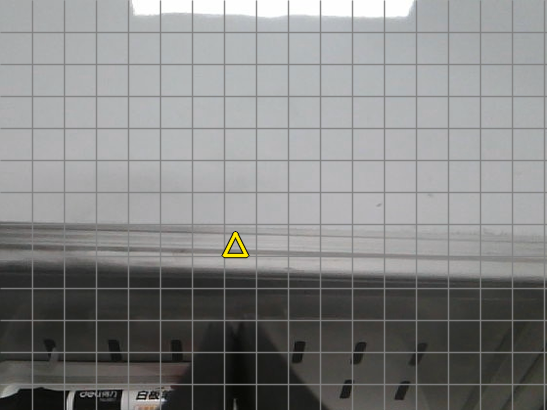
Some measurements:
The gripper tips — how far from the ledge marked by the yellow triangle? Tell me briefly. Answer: The ledge marked by the yellow triangle sits 8.2 cm from the gripper's fingertips.
